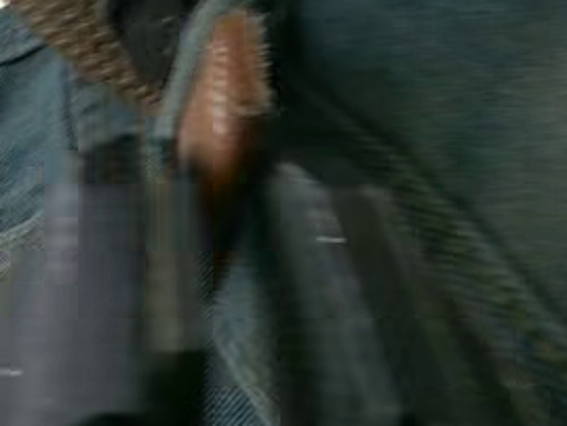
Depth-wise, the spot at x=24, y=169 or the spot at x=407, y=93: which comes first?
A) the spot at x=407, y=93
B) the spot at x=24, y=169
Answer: A
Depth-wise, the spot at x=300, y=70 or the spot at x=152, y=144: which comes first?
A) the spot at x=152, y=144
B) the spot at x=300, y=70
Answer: A
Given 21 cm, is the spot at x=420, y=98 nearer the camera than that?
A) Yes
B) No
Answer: A
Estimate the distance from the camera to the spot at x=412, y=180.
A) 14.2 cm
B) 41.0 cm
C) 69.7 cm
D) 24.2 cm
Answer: A
